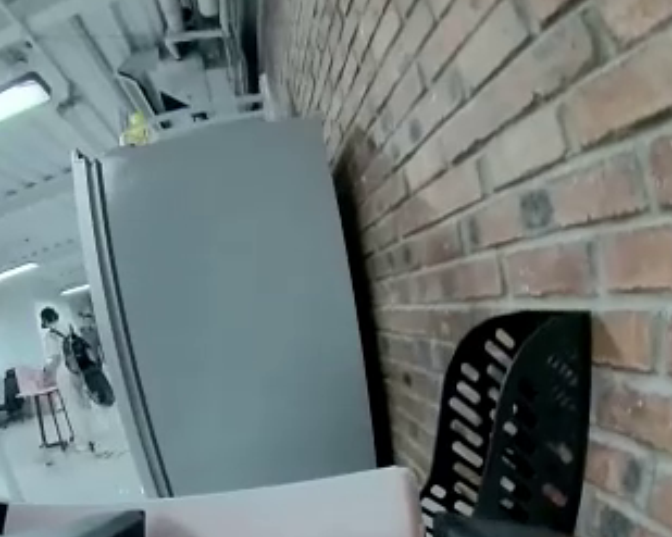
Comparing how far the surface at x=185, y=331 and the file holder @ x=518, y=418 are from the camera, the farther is the surface at x=185, y=331.
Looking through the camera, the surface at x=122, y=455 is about 244 cm away.
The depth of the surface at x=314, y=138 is 73 cm.
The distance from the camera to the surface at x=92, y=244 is 58 cm.
